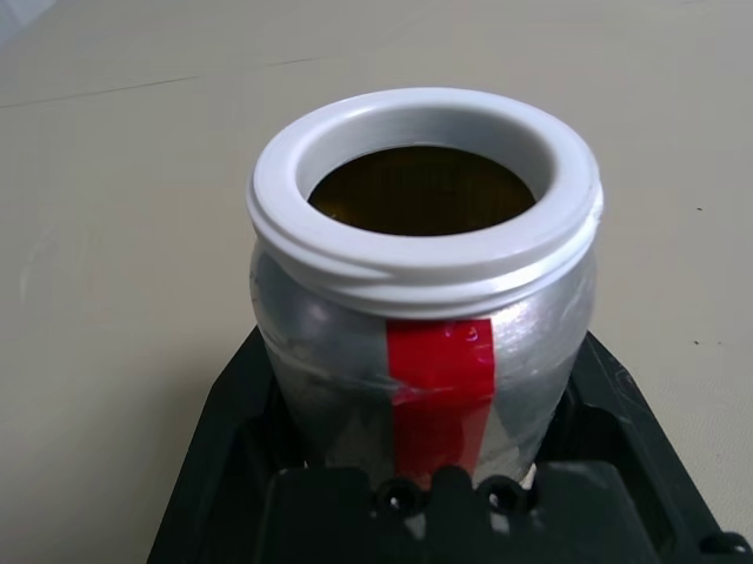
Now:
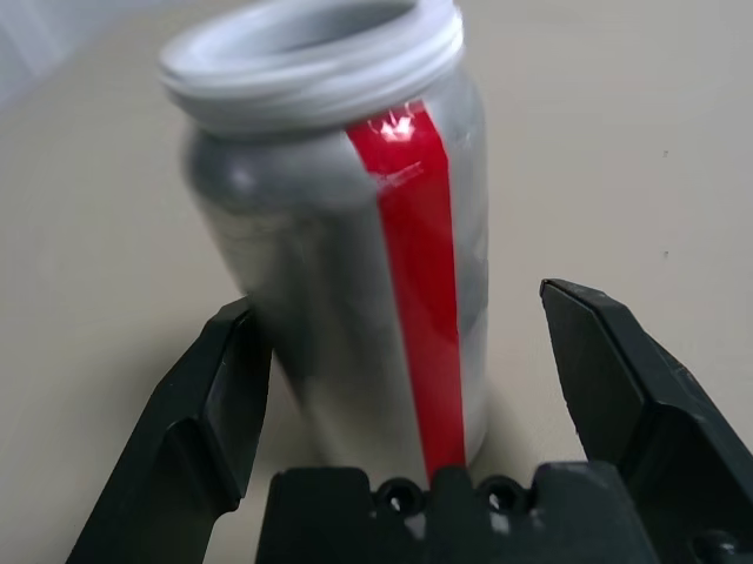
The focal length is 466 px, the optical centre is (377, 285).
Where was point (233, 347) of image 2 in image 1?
on the gripper
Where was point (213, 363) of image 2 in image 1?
on the gripper
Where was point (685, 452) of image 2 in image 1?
on the gripper
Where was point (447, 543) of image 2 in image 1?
on the gripper
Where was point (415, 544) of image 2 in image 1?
on the gripper
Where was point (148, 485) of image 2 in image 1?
on the gripper
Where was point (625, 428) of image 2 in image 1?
on the gripper
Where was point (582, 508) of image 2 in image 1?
on the gripper
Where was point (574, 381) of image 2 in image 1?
on the gripper
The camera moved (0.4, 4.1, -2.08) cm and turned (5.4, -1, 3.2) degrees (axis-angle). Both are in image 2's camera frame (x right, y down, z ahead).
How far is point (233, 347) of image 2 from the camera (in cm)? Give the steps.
Same point in image 1: it moves with the camera, so can't triangulate
Depth by eye ~ 9.5 cm
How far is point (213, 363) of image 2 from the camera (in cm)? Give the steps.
Same point in image 1: it moves with the camera, so can't triangulate
Depth by eye ~ 8.7 cm
